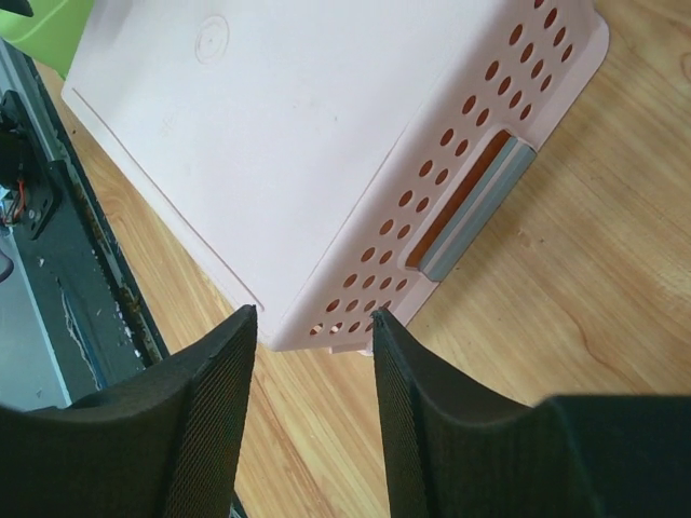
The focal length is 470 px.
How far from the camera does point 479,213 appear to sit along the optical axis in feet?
0.729

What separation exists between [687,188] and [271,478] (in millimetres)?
284

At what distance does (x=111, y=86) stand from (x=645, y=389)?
0.329 meters

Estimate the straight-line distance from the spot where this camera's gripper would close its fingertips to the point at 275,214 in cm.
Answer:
7.1

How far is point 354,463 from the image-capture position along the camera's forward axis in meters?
0.274

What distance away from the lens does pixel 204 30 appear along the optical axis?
238 mm

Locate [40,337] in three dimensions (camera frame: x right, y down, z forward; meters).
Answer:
(-0.331, 0.085, 0.491)

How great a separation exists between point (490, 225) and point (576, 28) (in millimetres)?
93

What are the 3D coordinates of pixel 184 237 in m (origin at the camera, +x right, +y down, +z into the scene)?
(-0.084, -0.011, 0.239)

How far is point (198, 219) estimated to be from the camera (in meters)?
0.233

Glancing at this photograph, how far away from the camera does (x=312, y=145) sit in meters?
0.196

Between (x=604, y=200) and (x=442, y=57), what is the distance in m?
0.103

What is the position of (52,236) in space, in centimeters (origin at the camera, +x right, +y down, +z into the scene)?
(-31.4, -2.4, 48.6)

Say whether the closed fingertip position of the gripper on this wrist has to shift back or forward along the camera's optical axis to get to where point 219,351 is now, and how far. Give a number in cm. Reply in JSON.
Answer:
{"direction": "back", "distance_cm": 4.7}

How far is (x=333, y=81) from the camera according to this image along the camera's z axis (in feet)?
0.628

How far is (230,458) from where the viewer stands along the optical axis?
106 mm

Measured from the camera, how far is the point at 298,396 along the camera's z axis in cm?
29.9

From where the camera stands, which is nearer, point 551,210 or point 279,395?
point 551,210

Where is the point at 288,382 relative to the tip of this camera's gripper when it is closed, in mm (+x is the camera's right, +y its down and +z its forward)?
(-27, 62, 155)

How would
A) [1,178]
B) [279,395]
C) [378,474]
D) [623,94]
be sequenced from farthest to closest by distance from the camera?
[1,178]
[279,395]
[378,474]
[623,94]

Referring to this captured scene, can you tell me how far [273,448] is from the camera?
1.013 feet

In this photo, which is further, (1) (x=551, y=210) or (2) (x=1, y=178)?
(2) (x=1, y=178)

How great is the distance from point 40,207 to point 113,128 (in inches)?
11.32

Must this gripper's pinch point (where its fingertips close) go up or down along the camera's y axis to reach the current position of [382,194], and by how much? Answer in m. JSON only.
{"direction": "up", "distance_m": 0.044}

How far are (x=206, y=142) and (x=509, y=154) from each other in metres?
0.146

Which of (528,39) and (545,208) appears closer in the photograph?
(528,39)

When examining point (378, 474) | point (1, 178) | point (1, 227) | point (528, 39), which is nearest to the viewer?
point (528, 39)
